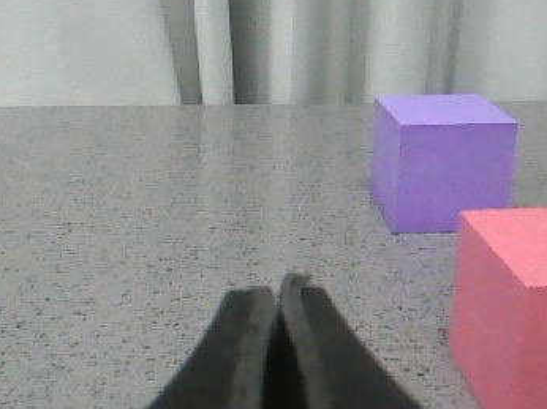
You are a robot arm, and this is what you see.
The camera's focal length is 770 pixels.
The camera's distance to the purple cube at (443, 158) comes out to 15.4 inches.
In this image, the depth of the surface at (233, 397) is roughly 3.3 inches.
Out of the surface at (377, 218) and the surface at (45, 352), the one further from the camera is the surface at (377, 218).
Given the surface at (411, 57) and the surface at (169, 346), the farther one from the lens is the surface at (411, 57).
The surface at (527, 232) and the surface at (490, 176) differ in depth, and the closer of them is the surface at (527, 232).
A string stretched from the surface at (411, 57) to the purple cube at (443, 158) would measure 11.0 inches.
